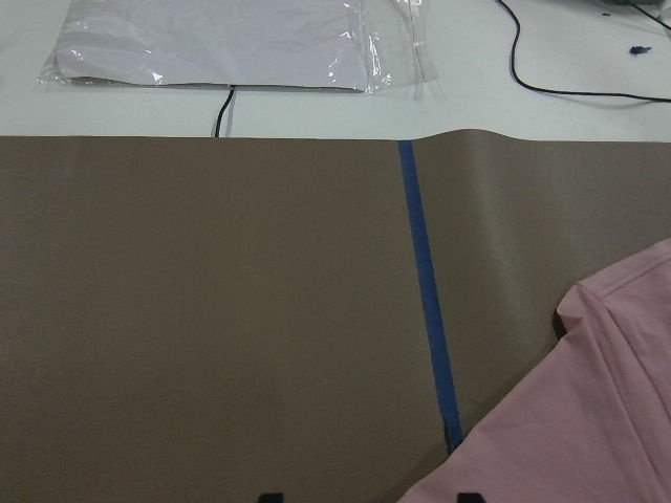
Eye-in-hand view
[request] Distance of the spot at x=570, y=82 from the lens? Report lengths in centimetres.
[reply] Seen from the camera, the spot at x=570, y=82 lies at a depth of 57.0 centimetres.
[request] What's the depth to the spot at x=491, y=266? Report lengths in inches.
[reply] Measured from the camera, the spot at x=491, y=266 is 12.2 inches away.
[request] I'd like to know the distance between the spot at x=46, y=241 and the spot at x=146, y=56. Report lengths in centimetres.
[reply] The distance separating the spot at x=46, y=241 and the spot at x=146, y=56 is roughly 31.7 centimetres.
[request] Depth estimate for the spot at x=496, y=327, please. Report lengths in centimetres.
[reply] Along the camera's viewing axis, the spot at x=496, y=327 is 28.9 centimetres out.
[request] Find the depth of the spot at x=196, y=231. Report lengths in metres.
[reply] The distance from the camera to the spot at x=196, y=231 is 0.312 metres.
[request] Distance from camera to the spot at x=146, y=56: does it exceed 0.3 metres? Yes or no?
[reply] yes
